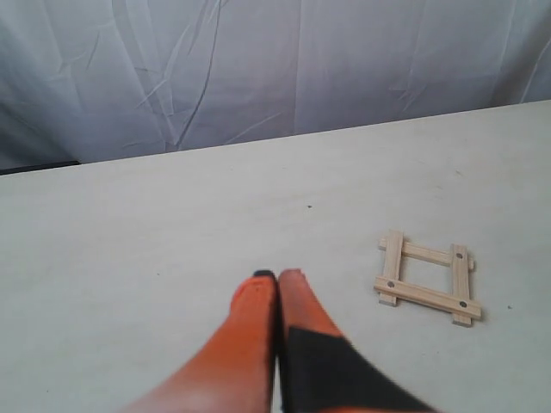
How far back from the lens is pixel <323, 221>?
Maybe 57 centimeters.
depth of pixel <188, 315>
Roughly 44 centimeters.
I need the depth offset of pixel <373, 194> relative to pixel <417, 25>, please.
Depth difference is -20 centimeters.
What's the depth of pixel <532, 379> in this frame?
Approximately 40 centimeters.
